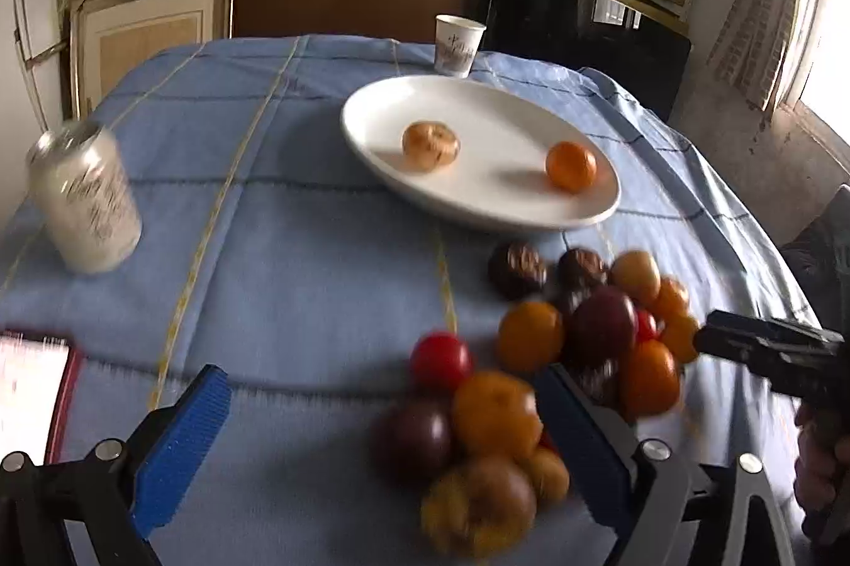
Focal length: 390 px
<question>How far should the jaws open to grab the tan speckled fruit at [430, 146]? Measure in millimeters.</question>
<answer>Close to 46 millimeters.</answer>
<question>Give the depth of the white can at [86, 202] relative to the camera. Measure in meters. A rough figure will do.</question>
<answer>The depth is 0.17 meters.</answer>
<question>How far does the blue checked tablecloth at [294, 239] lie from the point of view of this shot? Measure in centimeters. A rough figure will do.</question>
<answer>It's 25 centimeters away.</answer>
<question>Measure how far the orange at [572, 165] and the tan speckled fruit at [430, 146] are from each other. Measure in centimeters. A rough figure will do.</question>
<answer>I'd say 13 centimeters.</answer>
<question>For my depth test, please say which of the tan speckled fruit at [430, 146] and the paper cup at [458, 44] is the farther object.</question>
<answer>the paper cup</answer>
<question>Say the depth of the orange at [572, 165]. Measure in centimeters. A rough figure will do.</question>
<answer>Its depth is about 30 centimeters.</answer>
